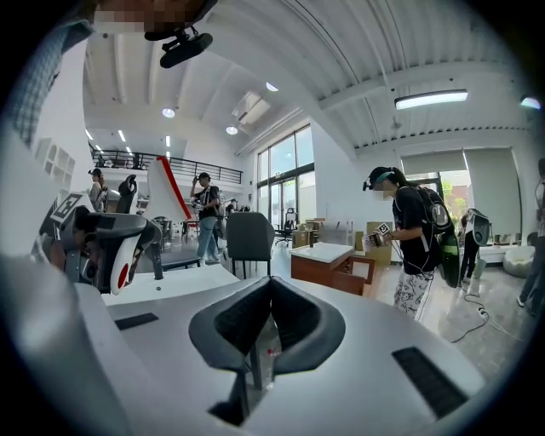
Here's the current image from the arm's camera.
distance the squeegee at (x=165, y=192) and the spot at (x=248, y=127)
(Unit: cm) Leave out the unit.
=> 706.7
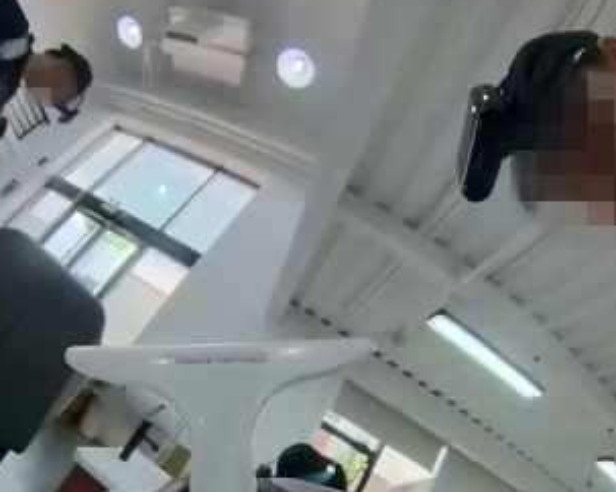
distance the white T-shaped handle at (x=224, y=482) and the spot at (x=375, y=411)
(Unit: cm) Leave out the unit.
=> 416.8
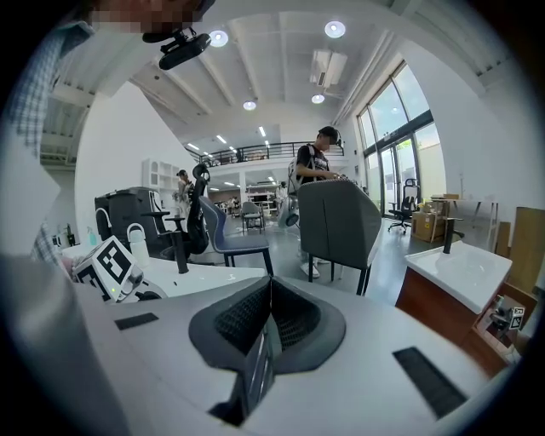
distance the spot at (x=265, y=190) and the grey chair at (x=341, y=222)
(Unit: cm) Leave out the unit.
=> 602.4
